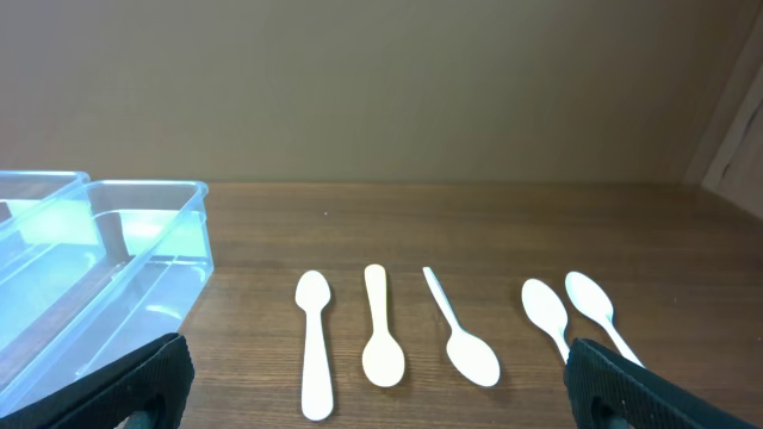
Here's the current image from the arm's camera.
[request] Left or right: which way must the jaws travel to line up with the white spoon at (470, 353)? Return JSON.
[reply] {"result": "right"}
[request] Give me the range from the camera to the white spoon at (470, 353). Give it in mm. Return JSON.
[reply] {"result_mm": 321}
